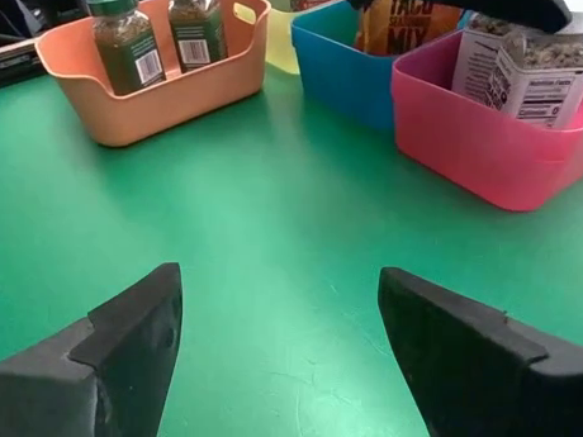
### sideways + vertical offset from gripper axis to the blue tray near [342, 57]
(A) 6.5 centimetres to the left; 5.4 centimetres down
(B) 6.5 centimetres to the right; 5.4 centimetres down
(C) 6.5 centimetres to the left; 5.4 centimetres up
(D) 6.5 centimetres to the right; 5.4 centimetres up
D

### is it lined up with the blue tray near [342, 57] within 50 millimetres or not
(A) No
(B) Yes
A

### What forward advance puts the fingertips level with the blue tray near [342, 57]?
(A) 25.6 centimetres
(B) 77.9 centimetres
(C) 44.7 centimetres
A

